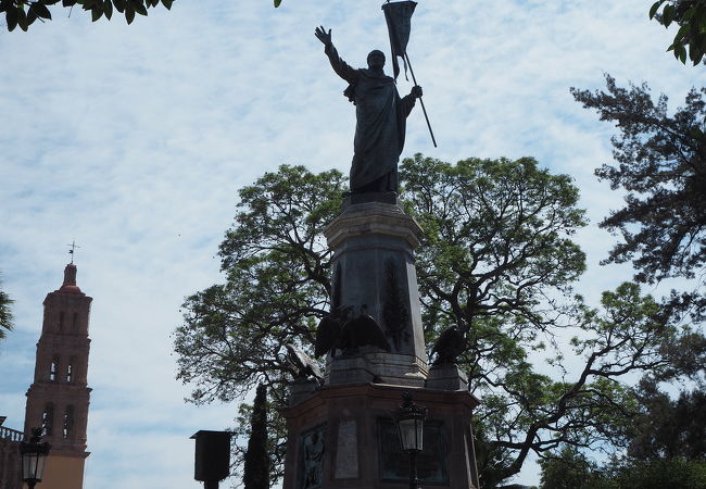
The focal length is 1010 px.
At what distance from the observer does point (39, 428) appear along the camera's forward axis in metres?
14.8

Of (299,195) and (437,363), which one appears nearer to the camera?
(437,363)

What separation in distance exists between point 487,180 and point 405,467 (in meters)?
14.6

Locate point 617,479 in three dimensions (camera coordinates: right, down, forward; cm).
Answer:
(621, 553, 2373)

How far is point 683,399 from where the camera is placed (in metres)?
18.2

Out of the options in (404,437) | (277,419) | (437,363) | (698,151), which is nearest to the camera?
(404,437)

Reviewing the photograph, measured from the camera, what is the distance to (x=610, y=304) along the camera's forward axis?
26.9m

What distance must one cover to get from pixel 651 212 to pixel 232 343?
38.0ft

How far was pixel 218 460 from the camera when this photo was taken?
8.52 meters

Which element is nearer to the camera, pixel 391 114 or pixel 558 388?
pixel 391 114

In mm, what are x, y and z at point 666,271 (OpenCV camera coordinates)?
(5613, 477, 18094)

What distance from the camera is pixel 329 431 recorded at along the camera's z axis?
549 inches

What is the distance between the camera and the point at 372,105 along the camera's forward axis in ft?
56.4

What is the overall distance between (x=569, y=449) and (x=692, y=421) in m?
7.98

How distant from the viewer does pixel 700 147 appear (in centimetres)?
1759

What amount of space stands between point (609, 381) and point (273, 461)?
907cm

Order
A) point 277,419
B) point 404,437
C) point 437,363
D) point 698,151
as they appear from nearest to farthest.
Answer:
1. point 404,437
2. point 437,363
3. point 698,151
4. point 277,419

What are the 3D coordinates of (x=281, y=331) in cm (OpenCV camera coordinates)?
(-180, 221, 2552)

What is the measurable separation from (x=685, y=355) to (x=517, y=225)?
29.2 feet

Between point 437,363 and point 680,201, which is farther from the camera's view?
point 680,201

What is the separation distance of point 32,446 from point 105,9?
7.92 meters

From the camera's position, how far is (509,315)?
88.1 ft

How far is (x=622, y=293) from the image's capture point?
2712 centimetres
